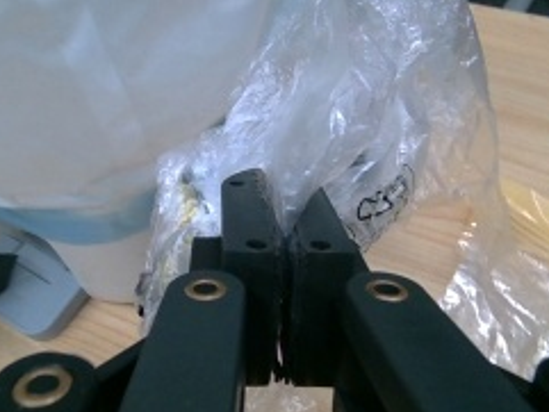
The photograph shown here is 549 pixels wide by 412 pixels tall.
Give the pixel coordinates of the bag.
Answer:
(383, 114)

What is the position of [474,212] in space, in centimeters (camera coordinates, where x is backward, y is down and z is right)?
(-28.2, 0.4, 10.9)

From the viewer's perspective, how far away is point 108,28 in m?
0.124

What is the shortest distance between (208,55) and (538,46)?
0.334m

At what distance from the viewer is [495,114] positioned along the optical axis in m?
0.343

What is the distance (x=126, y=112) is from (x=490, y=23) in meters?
0.370

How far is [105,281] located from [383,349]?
19.2cm

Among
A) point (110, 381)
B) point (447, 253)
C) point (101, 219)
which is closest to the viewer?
point (110, 381)

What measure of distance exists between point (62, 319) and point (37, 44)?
16.6cm

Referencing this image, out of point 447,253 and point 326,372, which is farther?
point 447,253

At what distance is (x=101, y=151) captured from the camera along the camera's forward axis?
150 millimetres

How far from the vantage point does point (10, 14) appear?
4.38 inches

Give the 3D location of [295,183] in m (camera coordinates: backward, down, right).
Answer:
(-0.111, -0.005, 0.004)

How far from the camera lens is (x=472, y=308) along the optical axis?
25.1 cm

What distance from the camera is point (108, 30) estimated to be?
0.125 meters

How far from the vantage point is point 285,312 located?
0.089 m

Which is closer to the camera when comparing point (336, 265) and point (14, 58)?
point (336, 265)

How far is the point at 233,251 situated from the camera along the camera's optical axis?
81 mm
